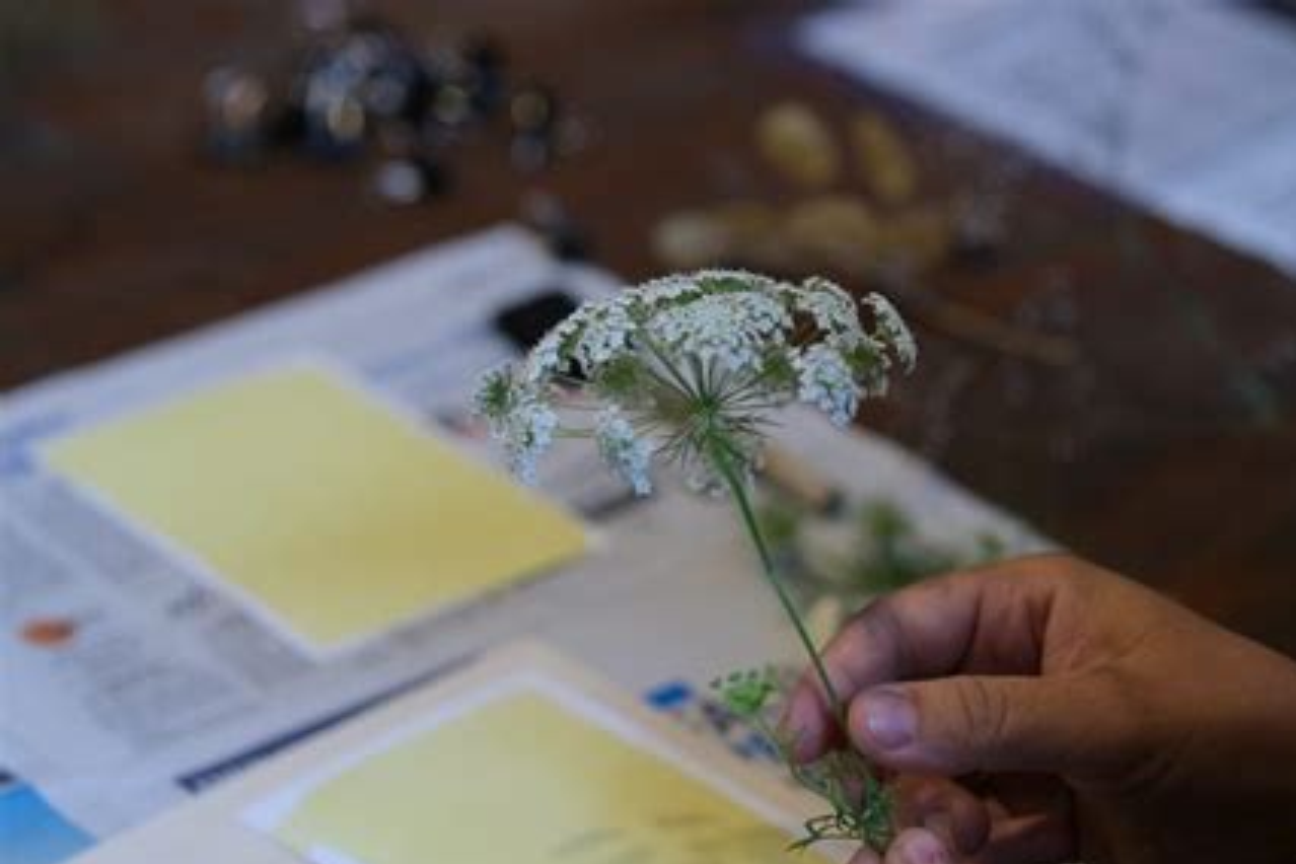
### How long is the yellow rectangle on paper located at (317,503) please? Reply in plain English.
14.3 cm or so.

